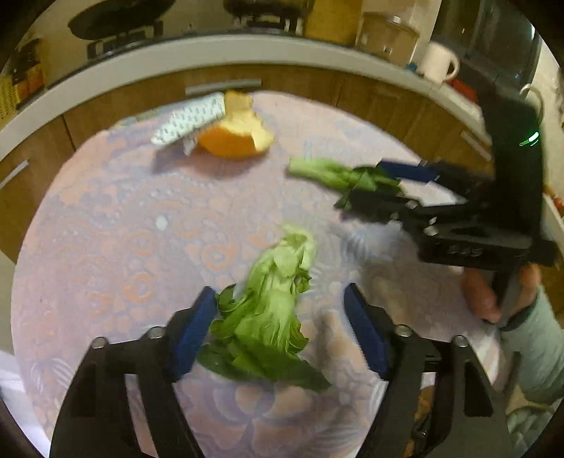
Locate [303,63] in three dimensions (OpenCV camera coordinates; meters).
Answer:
(0.044, -0.336, 0.329)

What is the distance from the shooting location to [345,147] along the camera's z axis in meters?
0.251

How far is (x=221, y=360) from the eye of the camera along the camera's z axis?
10.6 cm

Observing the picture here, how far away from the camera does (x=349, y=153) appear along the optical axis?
24.5 cm

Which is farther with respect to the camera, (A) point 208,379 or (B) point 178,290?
(B) point 178,290

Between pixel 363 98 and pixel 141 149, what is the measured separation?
0.565 meters

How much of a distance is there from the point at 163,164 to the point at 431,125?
885mm

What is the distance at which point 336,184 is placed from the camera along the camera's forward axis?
0.642 feet

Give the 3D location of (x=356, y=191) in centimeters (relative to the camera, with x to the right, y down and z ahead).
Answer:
(5.5, -3.1, 15.2)

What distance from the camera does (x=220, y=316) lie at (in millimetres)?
121

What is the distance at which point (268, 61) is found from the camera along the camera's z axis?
0.987 ft

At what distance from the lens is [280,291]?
129mm

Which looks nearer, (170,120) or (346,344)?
(346,344)

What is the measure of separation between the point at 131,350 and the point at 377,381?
5.71 inches

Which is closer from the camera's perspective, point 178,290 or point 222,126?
point 178,290

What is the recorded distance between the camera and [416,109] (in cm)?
62.0

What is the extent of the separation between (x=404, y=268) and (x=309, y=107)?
0.275 metres

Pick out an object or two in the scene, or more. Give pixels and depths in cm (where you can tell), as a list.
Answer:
- bok choy [338,174]: 19.3 cm
- white mug [439,63]
- pale green cabbage leaf [273,310]: 12.0 cm
